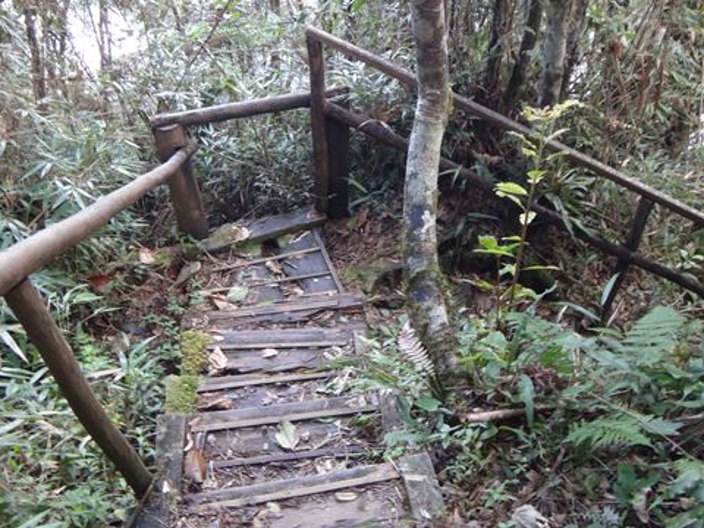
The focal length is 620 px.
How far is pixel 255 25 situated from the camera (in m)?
6.18

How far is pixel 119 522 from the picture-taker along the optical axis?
224cm

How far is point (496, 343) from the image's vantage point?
2.51 meters

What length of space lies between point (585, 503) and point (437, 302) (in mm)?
985

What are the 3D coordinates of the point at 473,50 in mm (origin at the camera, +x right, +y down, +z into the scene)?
(811, -1430, 4135)

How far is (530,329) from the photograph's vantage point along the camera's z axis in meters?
2.49

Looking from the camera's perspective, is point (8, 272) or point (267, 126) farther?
point (267, 126)

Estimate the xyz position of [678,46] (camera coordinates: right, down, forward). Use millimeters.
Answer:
(2270, -1514, 4274)

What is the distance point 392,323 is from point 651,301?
173 cm

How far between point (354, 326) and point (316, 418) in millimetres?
894

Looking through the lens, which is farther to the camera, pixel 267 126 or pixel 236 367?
pixel 267 126

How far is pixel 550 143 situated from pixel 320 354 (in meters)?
1.69

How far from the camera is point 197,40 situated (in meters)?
6.01

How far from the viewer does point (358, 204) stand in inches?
187

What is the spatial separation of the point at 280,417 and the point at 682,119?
12.5 feet

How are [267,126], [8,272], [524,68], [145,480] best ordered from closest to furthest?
[8,272], [145,480], [524,68], [267,126]

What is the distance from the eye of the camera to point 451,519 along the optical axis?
2105 mm

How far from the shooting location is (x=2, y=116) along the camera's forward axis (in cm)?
361

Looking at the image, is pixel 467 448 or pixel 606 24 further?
pixel 606 24

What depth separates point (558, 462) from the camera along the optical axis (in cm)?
216

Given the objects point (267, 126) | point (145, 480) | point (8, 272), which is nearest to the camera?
point (8, 272)

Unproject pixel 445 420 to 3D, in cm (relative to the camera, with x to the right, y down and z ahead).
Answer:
(37, 62, 244)

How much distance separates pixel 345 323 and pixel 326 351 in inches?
14.4
